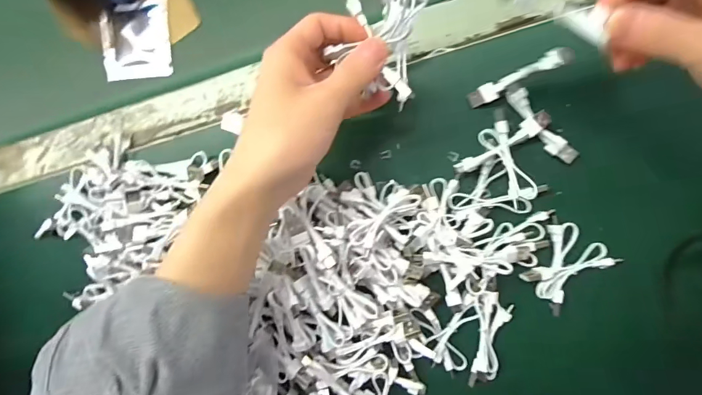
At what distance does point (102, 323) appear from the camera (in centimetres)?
23.6

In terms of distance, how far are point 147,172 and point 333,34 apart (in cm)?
20.8

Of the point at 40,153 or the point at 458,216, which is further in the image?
the point at 40,153

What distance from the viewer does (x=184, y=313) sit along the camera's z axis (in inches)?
9.31

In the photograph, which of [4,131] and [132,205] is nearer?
[132,205]

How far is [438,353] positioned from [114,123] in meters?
0.362

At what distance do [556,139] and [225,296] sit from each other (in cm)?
27.1

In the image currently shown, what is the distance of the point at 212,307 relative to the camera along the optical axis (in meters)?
0.246

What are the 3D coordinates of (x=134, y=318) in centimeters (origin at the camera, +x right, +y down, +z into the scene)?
(-11.9, 6.7, 23.0)

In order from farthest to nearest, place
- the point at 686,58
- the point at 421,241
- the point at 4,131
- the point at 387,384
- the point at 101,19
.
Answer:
1. the point at 4,131
2. the point at 101,19
3. the point at 387,384
4. the point at 421,241
5. the point at 686,58

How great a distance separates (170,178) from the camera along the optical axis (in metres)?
0.359

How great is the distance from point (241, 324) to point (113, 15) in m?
0.315

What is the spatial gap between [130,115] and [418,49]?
274 mm

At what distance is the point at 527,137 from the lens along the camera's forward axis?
306 millimetres

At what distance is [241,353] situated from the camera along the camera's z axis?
0.272 meters

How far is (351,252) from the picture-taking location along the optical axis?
31.5cm

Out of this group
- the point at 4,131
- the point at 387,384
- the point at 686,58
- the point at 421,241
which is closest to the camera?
the point at 686,58

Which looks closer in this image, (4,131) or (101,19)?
(101,19)

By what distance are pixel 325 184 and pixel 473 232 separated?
5.10 inches

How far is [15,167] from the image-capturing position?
39.5 centimetres

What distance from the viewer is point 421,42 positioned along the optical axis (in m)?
0.336

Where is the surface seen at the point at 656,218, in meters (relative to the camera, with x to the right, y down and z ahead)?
(0.247, 0.016, 0.314)

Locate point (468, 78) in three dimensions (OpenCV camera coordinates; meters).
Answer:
(0.120, -0.122, 0.398)
